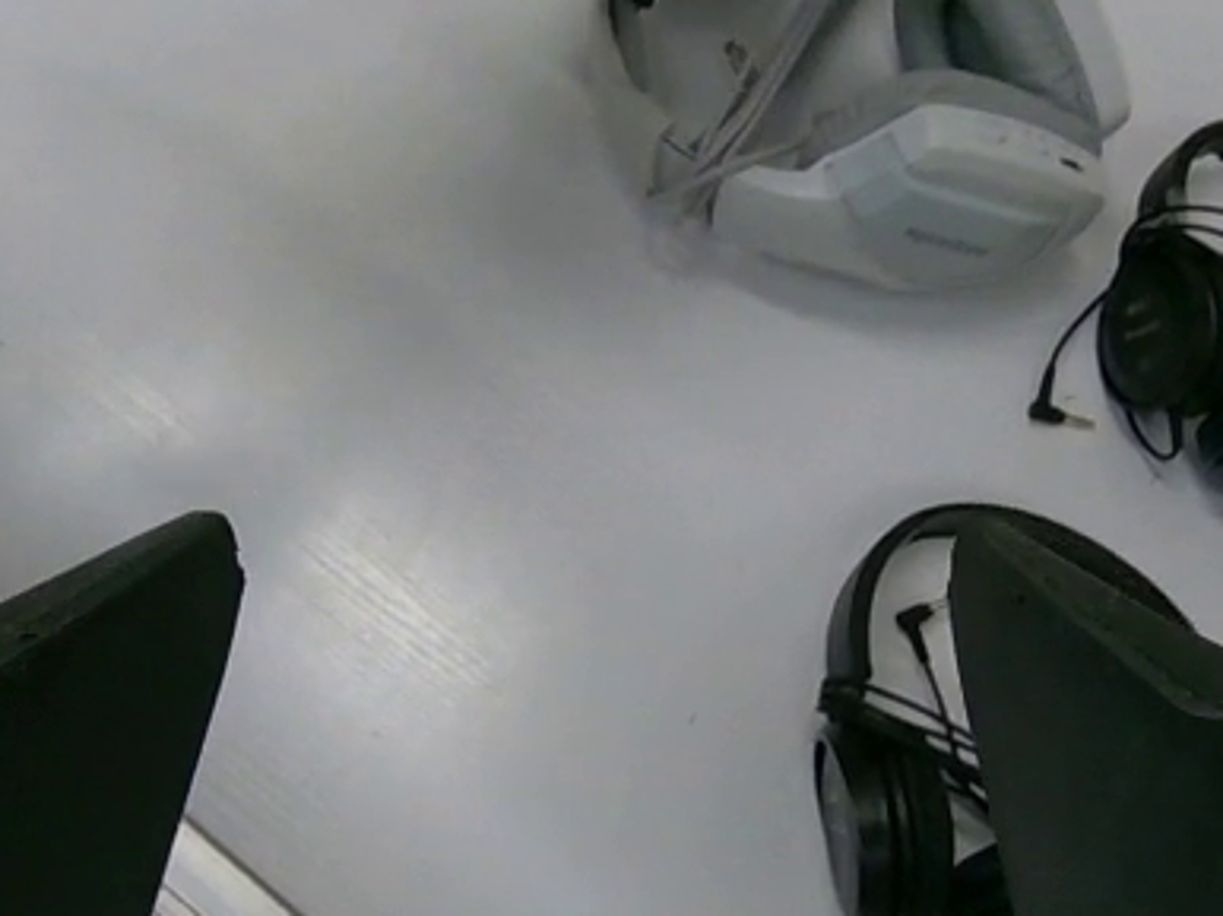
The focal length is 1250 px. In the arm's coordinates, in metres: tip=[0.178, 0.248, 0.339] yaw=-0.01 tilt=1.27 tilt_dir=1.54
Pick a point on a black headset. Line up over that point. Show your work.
Black headset: pixel (895, 759)
Where the gripper would land: (567, 789)
Gap right in the image ≈ 0.107 m
Gap up in the image ≈ 0.006 m
Image right, in the arm's axes = (cos(yaw), sin(yaw)) = (cos(-0.01), sin(-0.01)) = (1.000, -0.010)
Image up, in the arm's axes = (-sin(yaw), cos(yaw)) = (0.010, 1.000)
Move = gap right × image right + gap up × image up = 0.107 × (1.000, -0.010) + 0.006 × (0.010, 1.000) = (0.107, 0.005) m
Goal = tip + move = (0.178, 0.248) + (0.107, 0.005) = (0.285, 0.253) m
Length of the move = √(0.107² + 0.005²) = 0.107 m
Lined up to begin with (within 0.02 m)? 0.107 ≥ 0.02, so no
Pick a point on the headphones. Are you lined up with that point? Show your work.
Headphones: pixel (958, 172)
Where the gripper would land: (567, 789)
Gap right in the image ≈ 0.136 m
Gap up in the image ≈ 0.207 m
Image right, in the arm's axes = (cos(yaw), sin(yaw)) = (cos(-0.01), sin(-0.01)) = (1.000, -0.010)
Image up, in the arm's axes = (-sin(yaw), cos(yaw)) = (0.010, 1.000)
Move = gap right × image right + gap up × image up = 0.136 × (1.000, -0.010) + 0.207 × (0.010, 1.000) = (0.138, 0.206) m
Goal = tip + move = (0.178, 0.248) + (0.138, 0.206) = (0.316, 0.454) m
Length of the move = √(0.138² + 0.206²) = 0.248 m
Lined up (within 0.02 m)? 0.248 ≥ 0.02, so no
